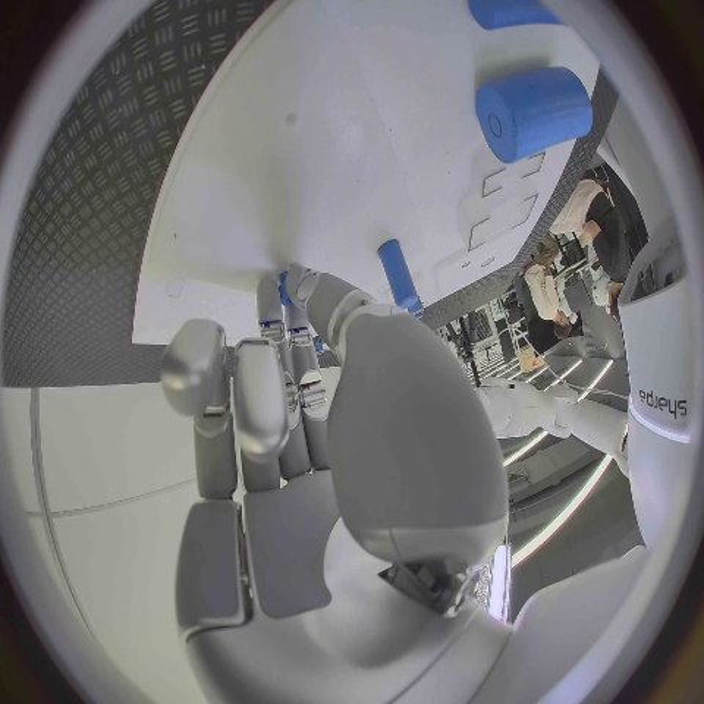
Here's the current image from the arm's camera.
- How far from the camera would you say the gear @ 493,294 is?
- Gear not visible.
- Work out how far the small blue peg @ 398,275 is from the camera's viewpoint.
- 12.4cm.
